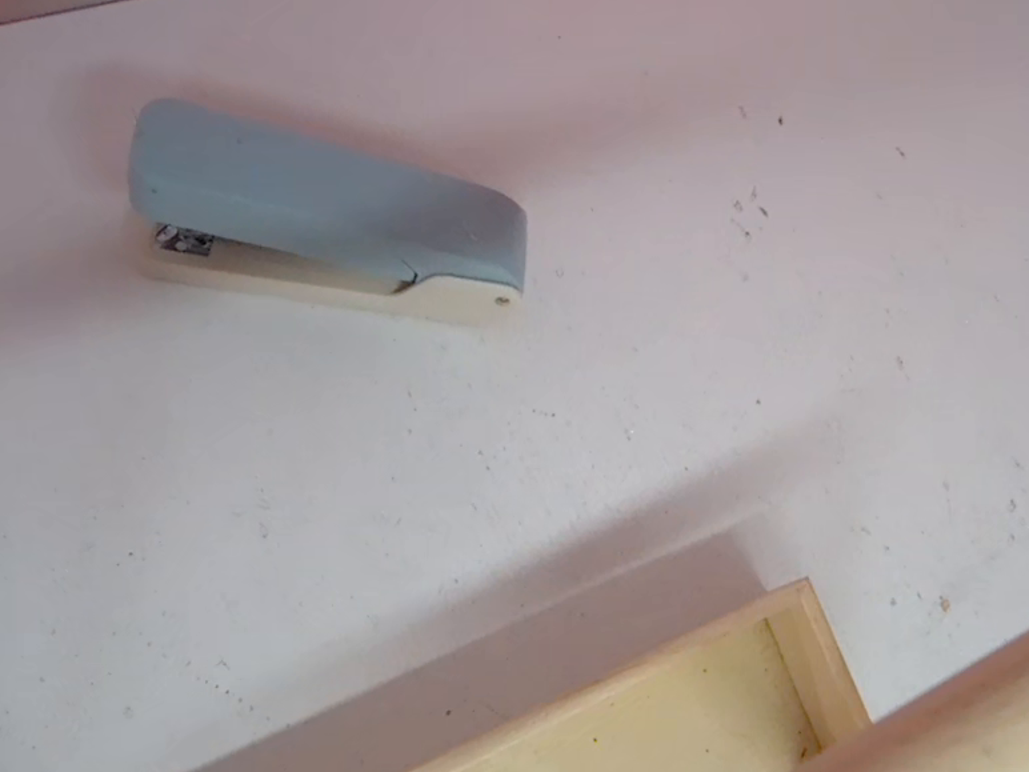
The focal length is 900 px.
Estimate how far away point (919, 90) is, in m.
0.51
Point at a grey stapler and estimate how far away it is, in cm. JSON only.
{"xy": [276, 212], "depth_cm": 32.3}
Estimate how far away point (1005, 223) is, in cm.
49.5
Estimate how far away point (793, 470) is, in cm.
41.1
